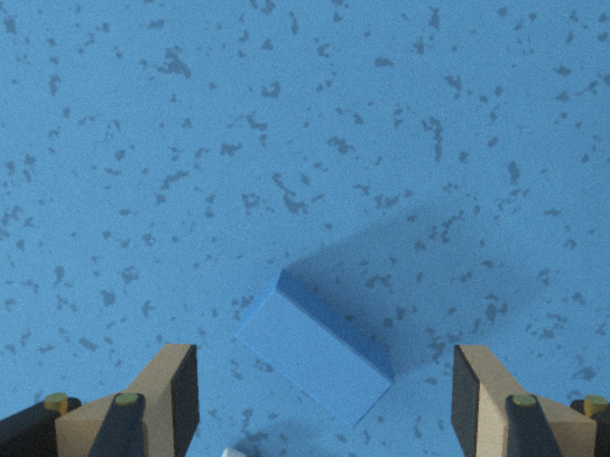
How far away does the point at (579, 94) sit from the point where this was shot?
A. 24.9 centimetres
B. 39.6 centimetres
A
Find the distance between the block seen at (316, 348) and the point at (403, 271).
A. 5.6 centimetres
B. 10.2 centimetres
A
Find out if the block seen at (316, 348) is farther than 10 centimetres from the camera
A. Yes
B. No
A
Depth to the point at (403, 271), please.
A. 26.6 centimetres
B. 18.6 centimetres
A
